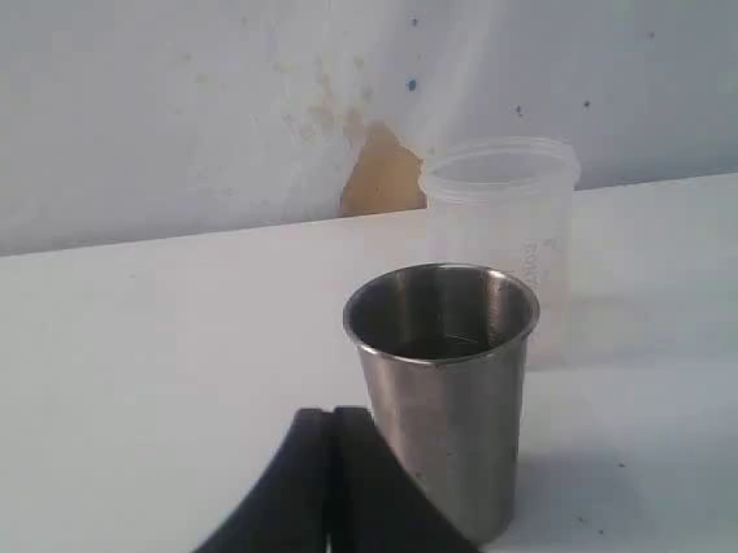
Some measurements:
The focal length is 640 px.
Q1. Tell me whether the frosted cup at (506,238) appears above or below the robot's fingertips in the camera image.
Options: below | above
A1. above

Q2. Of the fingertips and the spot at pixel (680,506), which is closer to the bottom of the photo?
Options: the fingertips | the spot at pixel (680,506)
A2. the spot at pixel (680,506)

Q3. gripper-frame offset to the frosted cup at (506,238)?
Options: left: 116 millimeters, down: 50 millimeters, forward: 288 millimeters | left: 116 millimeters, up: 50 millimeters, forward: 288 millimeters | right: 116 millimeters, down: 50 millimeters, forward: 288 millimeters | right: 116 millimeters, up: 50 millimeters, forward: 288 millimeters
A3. right: 116 millimeters, down: 50 millimeters, forward: 288 millimeters

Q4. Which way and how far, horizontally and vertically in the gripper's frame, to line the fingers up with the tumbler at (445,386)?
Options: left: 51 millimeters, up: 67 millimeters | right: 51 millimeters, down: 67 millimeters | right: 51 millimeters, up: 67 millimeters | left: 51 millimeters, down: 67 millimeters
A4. right: 51 millimeters, down: 67 millimeters

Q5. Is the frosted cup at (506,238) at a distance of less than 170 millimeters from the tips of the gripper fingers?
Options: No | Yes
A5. No

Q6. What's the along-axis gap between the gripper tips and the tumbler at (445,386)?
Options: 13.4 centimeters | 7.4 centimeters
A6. 13.4 centimeters

